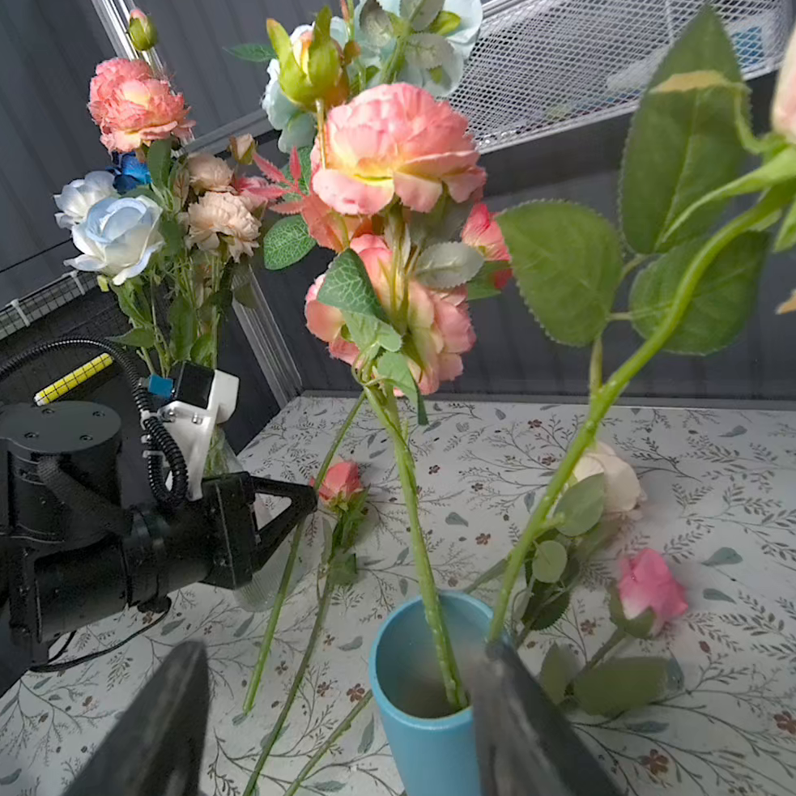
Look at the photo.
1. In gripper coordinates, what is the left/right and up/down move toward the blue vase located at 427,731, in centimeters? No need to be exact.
4 centimeters right, then 16 centimeters down
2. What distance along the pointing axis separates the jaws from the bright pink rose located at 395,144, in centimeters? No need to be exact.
16 centimeters
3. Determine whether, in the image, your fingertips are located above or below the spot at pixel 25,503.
below
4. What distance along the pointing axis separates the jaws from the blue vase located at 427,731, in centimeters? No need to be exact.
8 centimeters
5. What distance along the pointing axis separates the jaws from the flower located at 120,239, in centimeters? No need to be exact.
36 centimeters
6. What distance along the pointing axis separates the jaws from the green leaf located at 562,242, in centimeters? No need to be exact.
9 centimeters
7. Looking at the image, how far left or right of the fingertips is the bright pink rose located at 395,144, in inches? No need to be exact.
1 inch right
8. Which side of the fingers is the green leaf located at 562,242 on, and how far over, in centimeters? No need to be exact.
6 centimeters right
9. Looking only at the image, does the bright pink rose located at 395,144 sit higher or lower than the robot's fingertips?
higher
